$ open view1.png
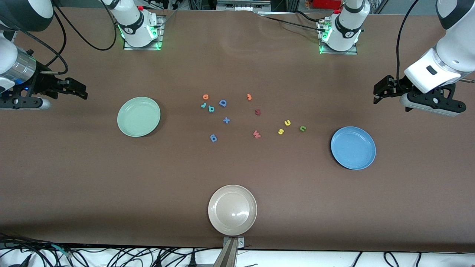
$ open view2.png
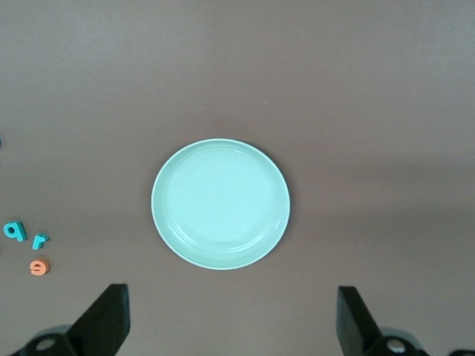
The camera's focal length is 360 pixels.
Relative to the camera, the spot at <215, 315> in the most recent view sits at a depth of 59.0cm.
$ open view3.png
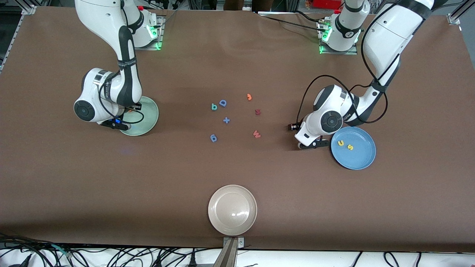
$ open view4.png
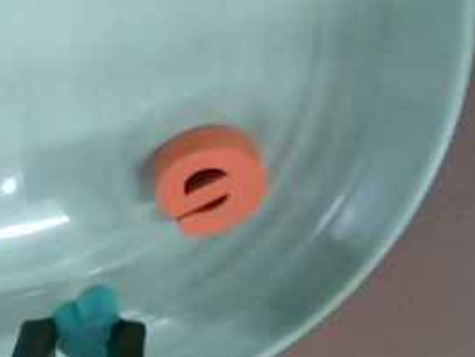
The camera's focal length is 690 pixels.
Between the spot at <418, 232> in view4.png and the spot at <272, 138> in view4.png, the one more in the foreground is the spot at <272, 138> in view4.png.
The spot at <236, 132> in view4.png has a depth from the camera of 15.3cm.
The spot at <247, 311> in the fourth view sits 17.1cm from the camera.
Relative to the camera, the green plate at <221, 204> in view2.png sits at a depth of 53.5cm.
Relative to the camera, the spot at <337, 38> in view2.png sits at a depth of 46.3cm.
